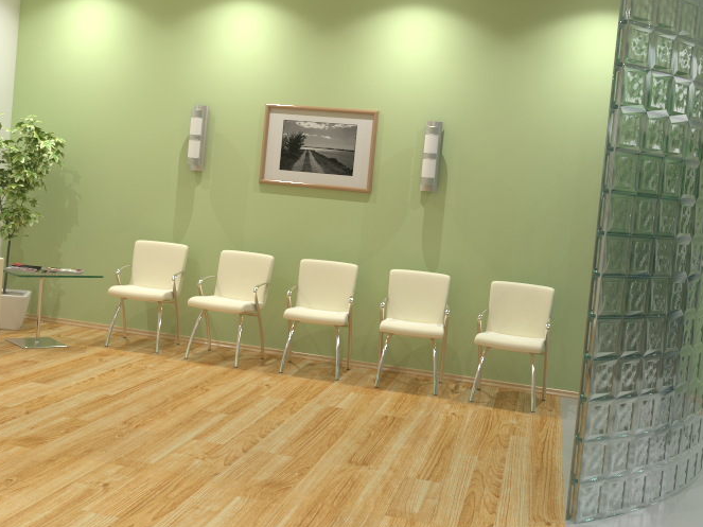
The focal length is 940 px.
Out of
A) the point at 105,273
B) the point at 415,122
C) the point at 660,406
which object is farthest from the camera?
the point at 105,273

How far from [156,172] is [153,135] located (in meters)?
0.34

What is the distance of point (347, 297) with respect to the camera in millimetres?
7850

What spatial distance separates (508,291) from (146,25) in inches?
156

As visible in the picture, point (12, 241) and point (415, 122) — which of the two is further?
point (12, 241)

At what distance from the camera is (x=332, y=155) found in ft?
26.3

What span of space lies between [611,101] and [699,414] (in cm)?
206

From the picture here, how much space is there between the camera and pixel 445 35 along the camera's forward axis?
25.5ft

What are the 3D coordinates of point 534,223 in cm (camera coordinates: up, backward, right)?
(33, -772, 147)

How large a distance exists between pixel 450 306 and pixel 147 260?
2659 mm

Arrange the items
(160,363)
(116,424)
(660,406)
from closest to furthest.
(660,406), (116,424), (160,363)

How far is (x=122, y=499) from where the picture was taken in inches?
167

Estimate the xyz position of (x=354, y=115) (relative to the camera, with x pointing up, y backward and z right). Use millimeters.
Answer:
(1262, -7971, 25)

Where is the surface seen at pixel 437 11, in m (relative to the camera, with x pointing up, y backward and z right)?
(2.09, -7.78, 0.71)

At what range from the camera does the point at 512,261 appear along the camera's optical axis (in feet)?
25.5

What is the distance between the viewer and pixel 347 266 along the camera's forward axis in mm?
7906

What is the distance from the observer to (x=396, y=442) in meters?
5.77

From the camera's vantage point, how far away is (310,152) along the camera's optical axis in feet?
26.5

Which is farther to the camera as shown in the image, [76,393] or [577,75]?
[577,75]

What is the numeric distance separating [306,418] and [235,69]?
3.47 metres

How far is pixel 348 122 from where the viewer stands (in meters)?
7.99

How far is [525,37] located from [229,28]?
2533mm

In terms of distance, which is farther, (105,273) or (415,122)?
(105,273)
